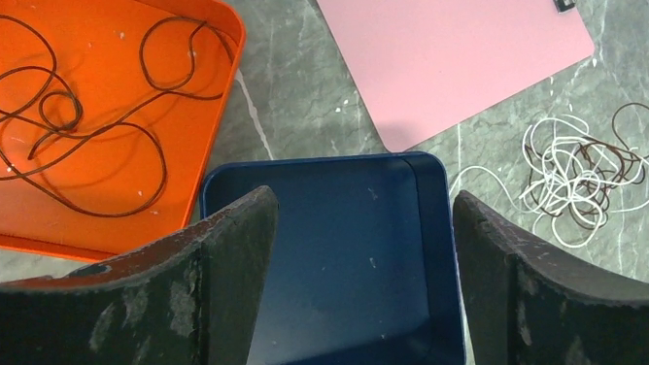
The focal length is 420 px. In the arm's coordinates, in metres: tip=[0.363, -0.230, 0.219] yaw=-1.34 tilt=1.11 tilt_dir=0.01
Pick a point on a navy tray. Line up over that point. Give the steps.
Navy tray: pixel (359, 318)
Where the gripper would land: (270, 209)
Error right in the image ≈ 0.080 m
Error up in the image ≈ -0.091 m
Image right, in the arm's axes = (cos(yaw), sin(yaw)) = (cos(-1.34), sin(-1.34)) = (0.229, -0.973)
Image up, in the arm's axes = (-sin(yaw), cos(yaw)) = (0.973, 0.229)
Move = error right * image right + error up * image up = 0.080 * (0.229, -0.973) + (-0.091) * (0.973, 0.229) = (-0.070, -0.099) m
Goal = tip + move = (0.363, -0.230) + (-0.070, -0.099) = (0.293, -0.329) m
Distance to move = sqrt((-0.070)^2 + (-0.099)^2) = 0.121 m
Lined up to begin with (within 0.02 m)? 0.121 >= 0.02, so no
